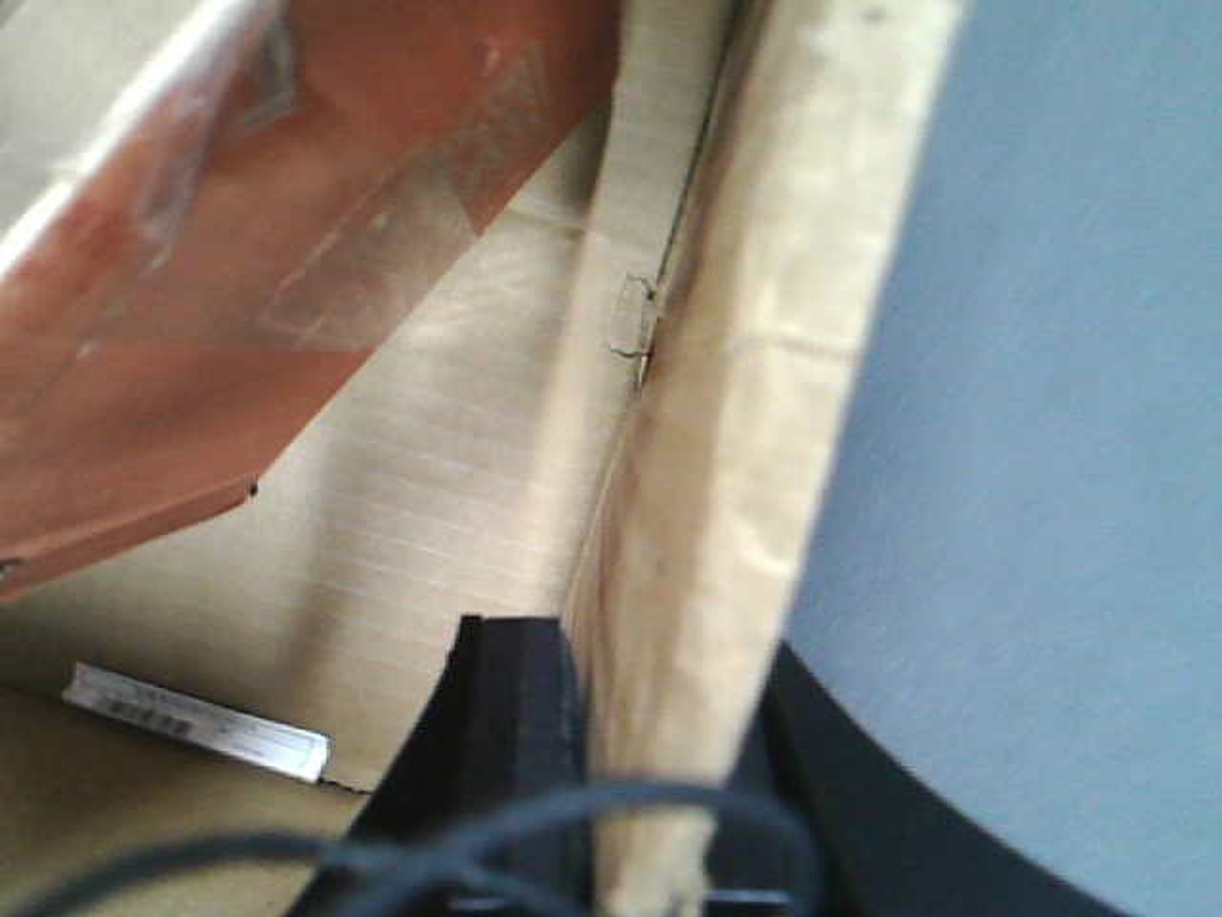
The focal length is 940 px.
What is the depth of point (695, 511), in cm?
7.1
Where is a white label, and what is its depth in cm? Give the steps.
Location: (287, 749)
Endpoints: (72, 685), (326, 761)
Size in pixels = √((326 - 72)² + (761 - 685)²) = 265 px
Real size ≈ 7.1 cm
Depth = focal length × real size / size in pixels = 940 × 7.1 / 265 = 25.2 cm
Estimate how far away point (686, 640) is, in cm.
6.8
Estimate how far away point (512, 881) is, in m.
0.073
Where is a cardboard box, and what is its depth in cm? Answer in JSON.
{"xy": [447, 491], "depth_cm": 26.1}
